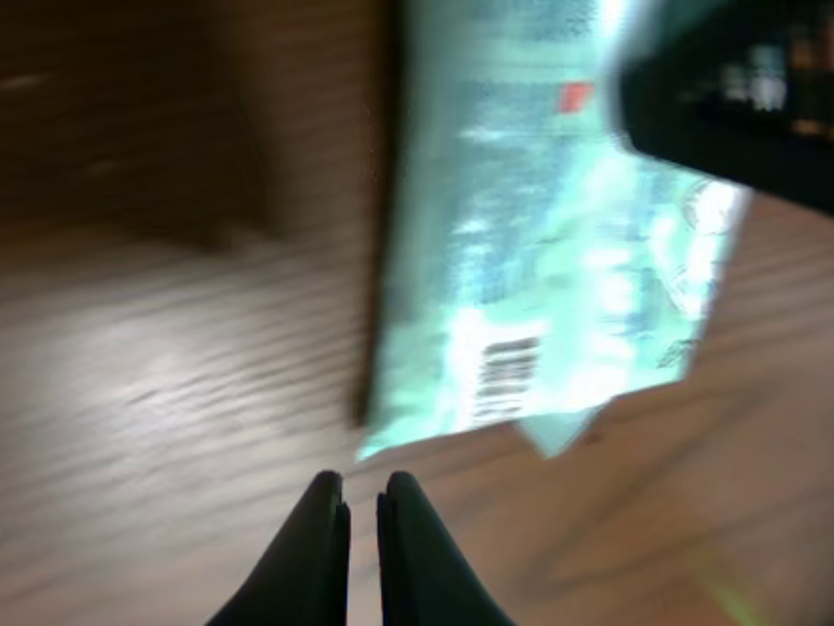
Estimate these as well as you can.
In which direction, left or right, would the green packet at (561, 232) travel across the frame if it were brought toward the middle?

left

If you slide a sheet of paper down over the printed photo from its top edge, which of the barcode at (510, 355) or the green packet at (561, 232) gets hidden first?

the green packet

